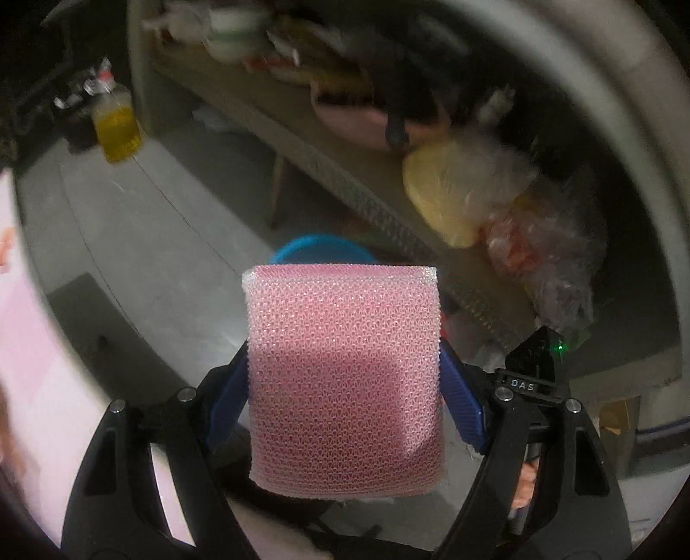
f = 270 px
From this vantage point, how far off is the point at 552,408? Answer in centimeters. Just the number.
15.8
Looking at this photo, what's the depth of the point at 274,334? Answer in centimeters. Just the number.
9.4
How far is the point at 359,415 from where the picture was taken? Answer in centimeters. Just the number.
8.6
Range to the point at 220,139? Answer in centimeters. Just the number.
76.9
